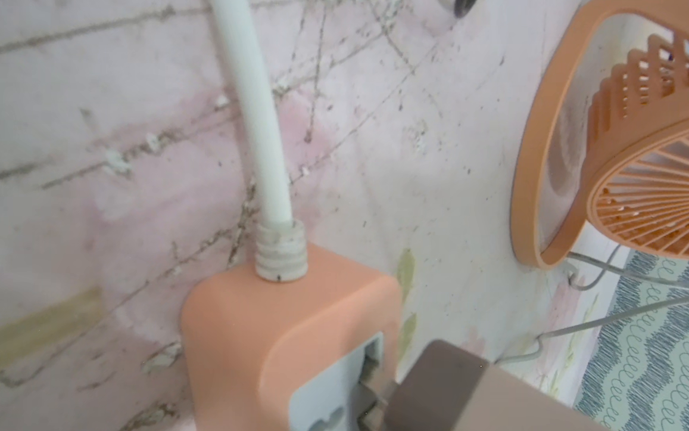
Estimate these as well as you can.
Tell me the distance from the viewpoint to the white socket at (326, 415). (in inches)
Its depth is about 3.6 inches.

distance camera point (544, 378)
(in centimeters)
Its depth is about 42.3 centimeters.

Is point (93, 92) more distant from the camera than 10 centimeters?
no

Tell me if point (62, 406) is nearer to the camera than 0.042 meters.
no

